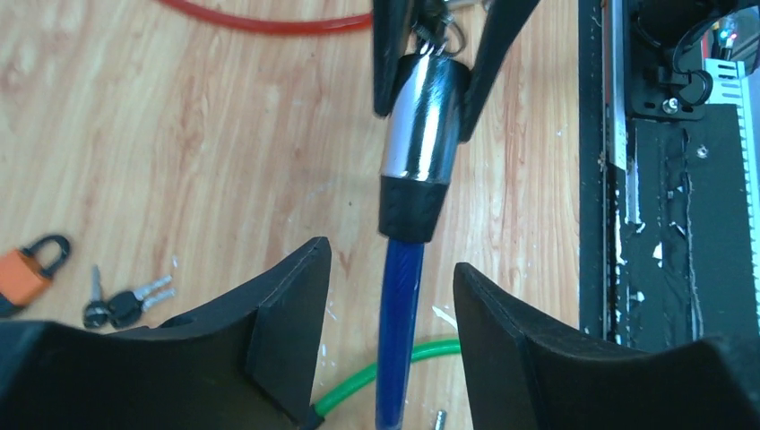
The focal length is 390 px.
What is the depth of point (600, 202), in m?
0.353
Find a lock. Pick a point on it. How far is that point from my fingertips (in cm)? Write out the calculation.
Where the fingertips would meet: at (385, 267), depth ≈ 14.9 cm
Lock: at (24, 275), depth ≈ 31.5 cm
Forward = object depth - fingertip depth = 31.5 - 14.9 = 16.6 cm
Right of the fingertips ≈ -29.7 cm
Down from the fingertips ≈ 2.8 cm
Total distance = √(forward² + right² + down²) = √(16.6² + (-29.7)² + 2.8²) = 34.1 cm
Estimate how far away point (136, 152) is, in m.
0.358
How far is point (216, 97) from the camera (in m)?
0.371
